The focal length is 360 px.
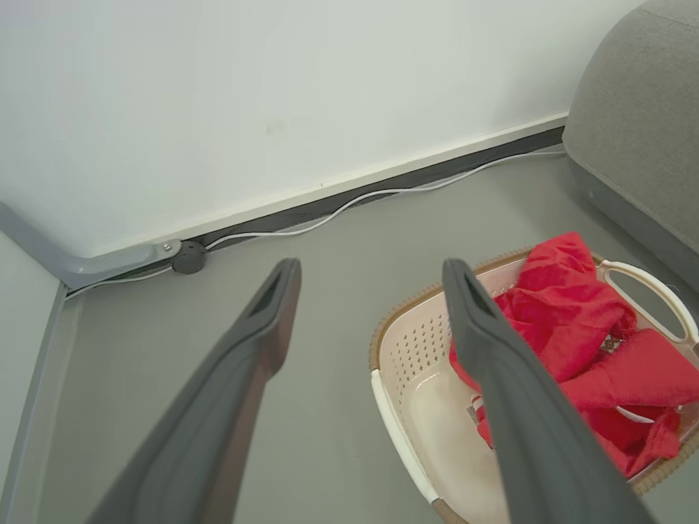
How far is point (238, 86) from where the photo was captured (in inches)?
18.57

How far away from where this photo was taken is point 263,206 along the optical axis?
60.6cm

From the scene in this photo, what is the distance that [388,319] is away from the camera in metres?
0.347

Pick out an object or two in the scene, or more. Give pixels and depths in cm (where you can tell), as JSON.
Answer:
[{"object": "white cable", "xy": [419, 189]}, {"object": "grey conduit", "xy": [76, 266], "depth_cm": 54.8}, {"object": "cream basket", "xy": [404, 348], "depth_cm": 37.3}, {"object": "dark plug", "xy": [188, 257], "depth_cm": 59.2}]

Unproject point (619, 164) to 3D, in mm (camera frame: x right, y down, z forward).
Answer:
(354, -128, 442)

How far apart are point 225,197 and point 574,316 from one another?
1.684 feet

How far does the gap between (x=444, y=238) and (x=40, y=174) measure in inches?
23.28

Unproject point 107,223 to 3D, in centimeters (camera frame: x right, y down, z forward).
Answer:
(-37.7, -6.1, 55.1)

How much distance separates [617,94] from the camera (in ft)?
1.367

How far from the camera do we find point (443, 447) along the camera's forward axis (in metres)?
0.390

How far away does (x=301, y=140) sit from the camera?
0.554 meters

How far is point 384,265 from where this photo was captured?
0.563 m

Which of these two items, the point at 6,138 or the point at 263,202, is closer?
the point at 6,138

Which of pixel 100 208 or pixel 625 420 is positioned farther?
pixel 100 208

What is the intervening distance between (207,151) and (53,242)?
0.277 metres

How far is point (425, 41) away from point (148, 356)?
0.612m

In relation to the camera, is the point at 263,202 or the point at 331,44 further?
the point at 263,202

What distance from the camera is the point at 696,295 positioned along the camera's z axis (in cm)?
44.4
